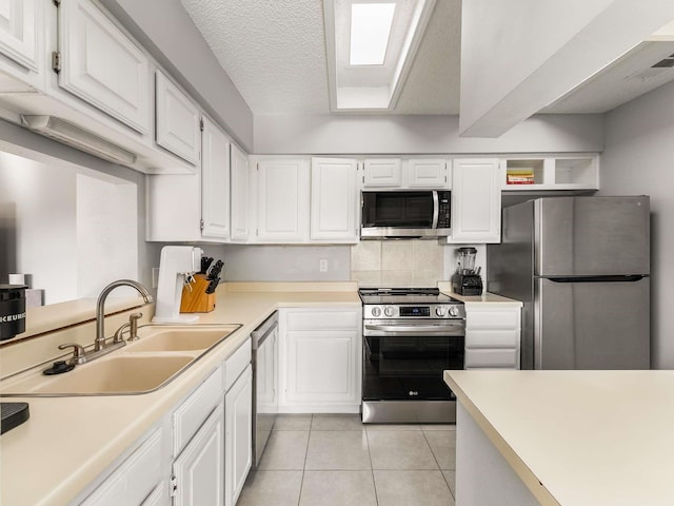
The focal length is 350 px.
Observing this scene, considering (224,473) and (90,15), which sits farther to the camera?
(224,473)

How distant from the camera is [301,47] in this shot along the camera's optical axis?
6.76 feet

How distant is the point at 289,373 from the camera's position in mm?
2750

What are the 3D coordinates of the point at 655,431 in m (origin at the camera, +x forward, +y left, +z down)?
(0.78, -0.70, 0.39)

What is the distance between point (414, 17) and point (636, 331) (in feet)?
8.08

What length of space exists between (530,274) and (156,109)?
8.19 ft

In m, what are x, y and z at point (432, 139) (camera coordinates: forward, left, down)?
(3.06, -0.82, -0.97)

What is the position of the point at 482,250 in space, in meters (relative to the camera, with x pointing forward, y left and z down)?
(3.30, -1.36, -0.02)

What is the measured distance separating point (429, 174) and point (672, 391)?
2.29 meters

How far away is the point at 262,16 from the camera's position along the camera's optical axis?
5.84 feet

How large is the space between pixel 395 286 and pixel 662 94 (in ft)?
7.76

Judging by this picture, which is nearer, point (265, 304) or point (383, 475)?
point (383, 475)

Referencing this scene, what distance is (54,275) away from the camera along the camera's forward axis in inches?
65.1

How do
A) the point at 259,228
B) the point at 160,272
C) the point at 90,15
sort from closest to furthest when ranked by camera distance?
the point at 90,15 < the point at 160,272 < the point at 259,228

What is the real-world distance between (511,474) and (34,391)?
4.42 feet

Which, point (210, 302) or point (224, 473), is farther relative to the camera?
point (210, 302)

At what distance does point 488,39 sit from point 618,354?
2.41 meters

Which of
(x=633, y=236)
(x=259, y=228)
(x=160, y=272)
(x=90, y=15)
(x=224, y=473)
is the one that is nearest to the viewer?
(x=90, y=15)

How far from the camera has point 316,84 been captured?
8.23 ft

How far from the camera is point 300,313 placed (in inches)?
108

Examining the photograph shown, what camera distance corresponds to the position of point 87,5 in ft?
3.56

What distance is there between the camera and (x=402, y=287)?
3.29m

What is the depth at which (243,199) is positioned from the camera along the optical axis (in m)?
2.87
